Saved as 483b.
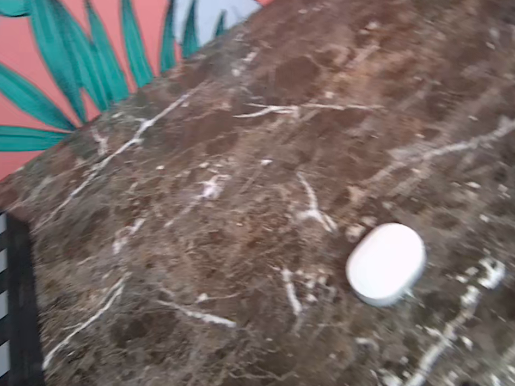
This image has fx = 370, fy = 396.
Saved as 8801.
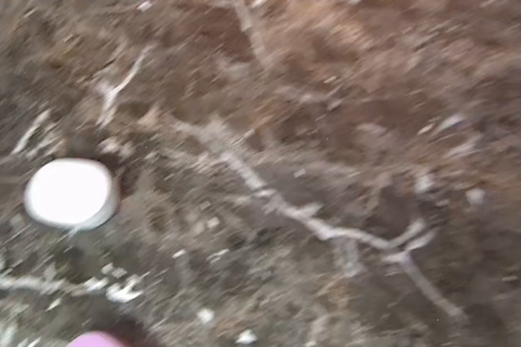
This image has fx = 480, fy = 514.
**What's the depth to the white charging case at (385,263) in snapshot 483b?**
262 mm

